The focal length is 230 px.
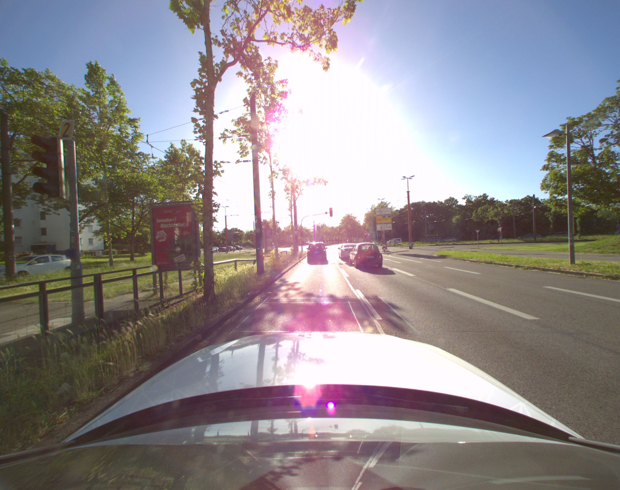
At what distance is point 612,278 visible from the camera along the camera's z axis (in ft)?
26.6

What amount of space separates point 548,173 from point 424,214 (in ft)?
178

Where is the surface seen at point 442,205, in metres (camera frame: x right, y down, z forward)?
(40.97, -12.10, 74.26)

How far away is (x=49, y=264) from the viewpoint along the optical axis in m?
15.0

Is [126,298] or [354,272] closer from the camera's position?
[126,298]

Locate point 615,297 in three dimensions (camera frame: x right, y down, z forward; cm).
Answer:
(751, 133, 577)

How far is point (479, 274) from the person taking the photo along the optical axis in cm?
1025

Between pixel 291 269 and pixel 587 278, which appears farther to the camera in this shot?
pixel 291 269

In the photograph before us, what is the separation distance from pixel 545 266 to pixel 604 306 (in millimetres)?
7206

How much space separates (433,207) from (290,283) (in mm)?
76073

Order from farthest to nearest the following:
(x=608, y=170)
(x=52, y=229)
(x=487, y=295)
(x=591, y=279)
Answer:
(x=52, y=229), (x=608, y=170), (x=591, y=279), (x=487, y=295)

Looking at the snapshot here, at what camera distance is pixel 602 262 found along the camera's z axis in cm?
1016

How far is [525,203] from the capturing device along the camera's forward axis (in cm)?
6233

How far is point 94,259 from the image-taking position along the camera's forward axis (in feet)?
118

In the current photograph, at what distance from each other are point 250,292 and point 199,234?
2195 mm

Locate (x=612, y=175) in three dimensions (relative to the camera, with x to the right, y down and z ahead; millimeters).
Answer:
(24029, -5457, 18704)

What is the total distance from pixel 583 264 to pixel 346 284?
1069 centimetres

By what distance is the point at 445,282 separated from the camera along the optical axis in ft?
27.6

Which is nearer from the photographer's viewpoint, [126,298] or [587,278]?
[126,298]

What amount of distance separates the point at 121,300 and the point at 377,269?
36.5 ft

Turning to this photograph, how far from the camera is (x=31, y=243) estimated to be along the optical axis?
126 feet

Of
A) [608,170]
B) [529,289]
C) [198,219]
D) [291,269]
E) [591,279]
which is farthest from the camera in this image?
[608,170]

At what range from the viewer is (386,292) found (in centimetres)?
708
